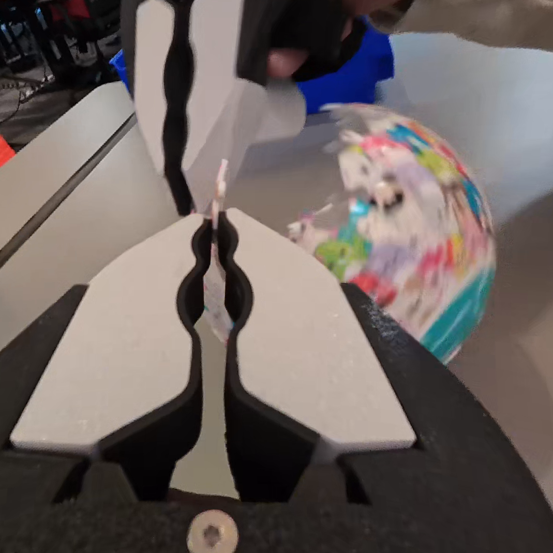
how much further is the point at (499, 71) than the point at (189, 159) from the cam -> 30.3 centimetres
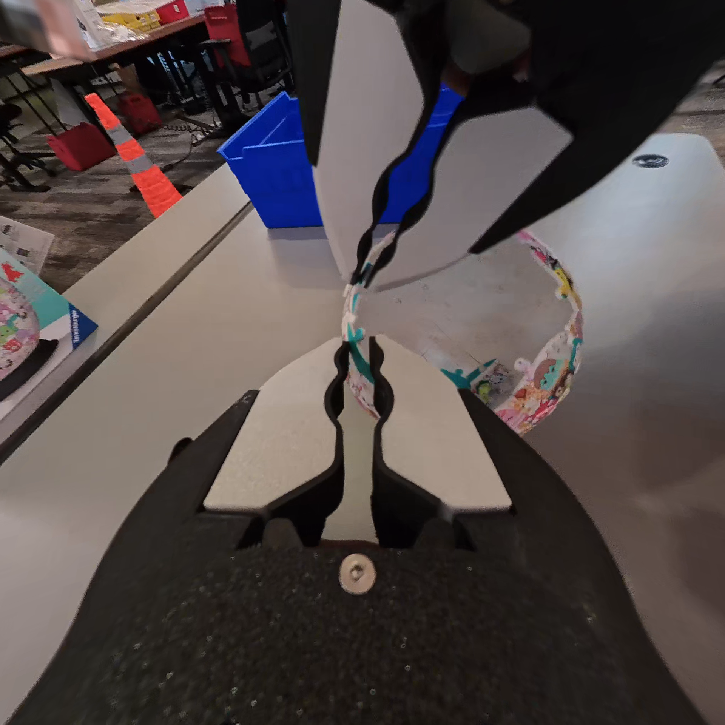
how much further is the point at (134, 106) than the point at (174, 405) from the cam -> 316.1 centimetres
